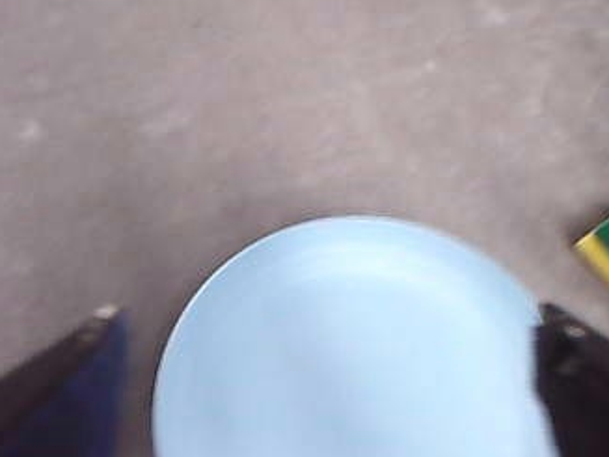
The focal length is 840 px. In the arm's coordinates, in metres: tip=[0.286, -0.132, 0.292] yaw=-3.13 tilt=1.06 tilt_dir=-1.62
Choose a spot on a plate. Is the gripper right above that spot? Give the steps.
Plate: pixel (362, 415)
Spot straight below the gripper: below the picture
Offset right in the picture ≈ 0.044 m
Offset up in the picture ≈ 0.106 m
Picture right, in the arm's axes = (cos(yaw), sin(yaw)) = (cos(-3.13), sin(-3.13)) = (-1.000, -0.012)
Picture up, in the arm's axes = (-sin(yaw), cos(yaw)) = (0.012, -1.000)
Move = offset right × picture right + offset up × picture up = 0.044 × (-1.000, -0.012) + 0.106 × (0.012, -1.000) = (-0.043, -0.107) m
Goal = tip + move = (0.286, -0.132) + (-0.043, -0.107) = (0.243, -0.239) m
Distance to move = √((-0.043)² + (-0.107)²) = 0.115 m
Lined up (within 0.02 m)? 0.115 ≥ 0.02, so no
